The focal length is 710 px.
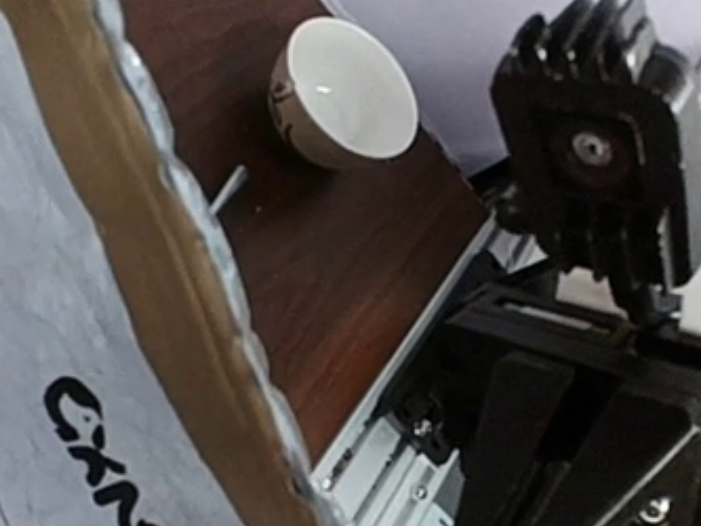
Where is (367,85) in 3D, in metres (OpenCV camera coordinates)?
(0.012, -0.136, 0.532)

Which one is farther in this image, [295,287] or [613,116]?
[295,287]

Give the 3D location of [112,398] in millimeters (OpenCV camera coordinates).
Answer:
(-45, 25, 127)

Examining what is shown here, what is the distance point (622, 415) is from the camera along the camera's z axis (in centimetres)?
13.5

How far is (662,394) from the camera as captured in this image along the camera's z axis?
0.447 feet

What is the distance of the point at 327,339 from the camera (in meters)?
0.484

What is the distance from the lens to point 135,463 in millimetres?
128

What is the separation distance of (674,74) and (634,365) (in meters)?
0.072

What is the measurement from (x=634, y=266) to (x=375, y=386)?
379 mm

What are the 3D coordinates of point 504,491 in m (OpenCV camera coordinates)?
(0.030, 0.046, 0.134)

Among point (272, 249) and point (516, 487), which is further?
point (272, 249)

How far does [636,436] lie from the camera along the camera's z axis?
0.428 ft

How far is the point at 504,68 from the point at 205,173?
0.375m

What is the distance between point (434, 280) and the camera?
57.1 centimetres

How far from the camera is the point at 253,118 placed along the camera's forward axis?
51.2 centimetres

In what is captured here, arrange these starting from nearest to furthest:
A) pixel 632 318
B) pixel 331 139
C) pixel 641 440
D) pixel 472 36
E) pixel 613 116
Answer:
pixel 613 116
pixel 641 440
pixel 632 318
pixel 331 139
pixel 472 36

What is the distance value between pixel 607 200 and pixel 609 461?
5.1cm

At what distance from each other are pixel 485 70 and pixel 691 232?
55.3 centimetres

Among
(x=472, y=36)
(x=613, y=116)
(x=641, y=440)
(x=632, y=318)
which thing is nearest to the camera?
(x=613, y=116)

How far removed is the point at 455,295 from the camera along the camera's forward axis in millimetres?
582

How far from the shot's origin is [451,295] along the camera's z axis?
580mm

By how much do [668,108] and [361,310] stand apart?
420 millimetres
